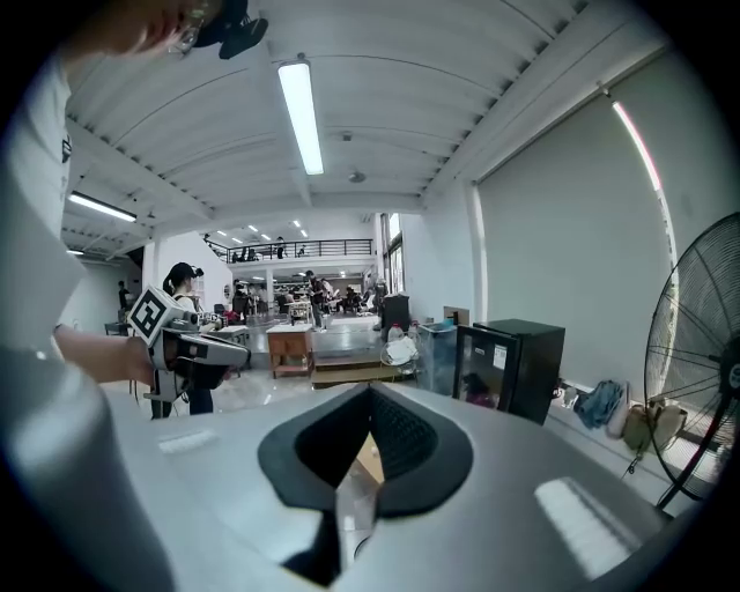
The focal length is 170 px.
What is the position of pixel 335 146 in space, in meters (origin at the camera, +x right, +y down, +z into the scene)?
(-0.366, -1.668, 1.565)

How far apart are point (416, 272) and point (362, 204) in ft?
5.381

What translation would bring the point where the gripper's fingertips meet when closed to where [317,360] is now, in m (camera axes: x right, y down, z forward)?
(-0.817, 0.956, 2.538)

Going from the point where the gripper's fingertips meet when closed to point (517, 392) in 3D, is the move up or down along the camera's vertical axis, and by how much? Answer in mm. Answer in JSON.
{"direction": "down", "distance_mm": 376}

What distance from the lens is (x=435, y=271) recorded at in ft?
8.782

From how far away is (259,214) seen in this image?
234.5 centimetres

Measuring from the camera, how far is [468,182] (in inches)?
70.93

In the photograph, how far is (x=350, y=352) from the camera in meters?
2.877

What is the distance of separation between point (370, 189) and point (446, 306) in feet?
7.131

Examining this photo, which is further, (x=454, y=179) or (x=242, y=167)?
(x=454, y=179)

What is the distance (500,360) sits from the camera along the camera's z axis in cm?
65.4

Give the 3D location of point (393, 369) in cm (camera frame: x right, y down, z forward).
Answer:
(35.8, 105.5, 242.7)

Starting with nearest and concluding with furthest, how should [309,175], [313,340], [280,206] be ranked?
1. [309,175]
2. [280,206]
3. [313,340]

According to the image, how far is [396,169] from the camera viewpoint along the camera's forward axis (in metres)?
2.059

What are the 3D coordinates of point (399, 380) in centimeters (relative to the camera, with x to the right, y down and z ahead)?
(42.3, 117.0, 228.1)

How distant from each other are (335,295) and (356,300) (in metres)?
0.729

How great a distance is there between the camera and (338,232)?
562.8 cm

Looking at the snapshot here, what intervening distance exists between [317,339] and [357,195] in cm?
281.2

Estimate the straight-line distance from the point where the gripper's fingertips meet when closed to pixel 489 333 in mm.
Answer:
852

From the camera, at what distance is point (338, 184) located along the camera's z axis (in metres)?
2.324

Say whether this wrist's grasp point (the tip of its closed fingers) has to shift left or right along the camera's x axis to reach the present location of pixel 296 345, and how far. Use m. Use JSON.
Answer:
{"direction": "left", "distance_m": 1.042}

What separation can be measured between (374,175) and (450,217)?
1219mm

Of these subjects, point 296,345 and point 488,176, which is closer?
point 488,176

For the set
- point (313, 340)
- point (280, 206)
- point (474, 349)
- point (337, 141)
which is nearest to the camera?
point (474, 349)

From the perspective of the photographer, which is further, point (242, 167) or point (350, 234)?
point (350, 234)

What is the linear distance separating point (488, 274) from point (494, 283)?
13.6 centimetres

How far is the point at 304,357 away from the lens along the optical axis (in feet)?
8.128
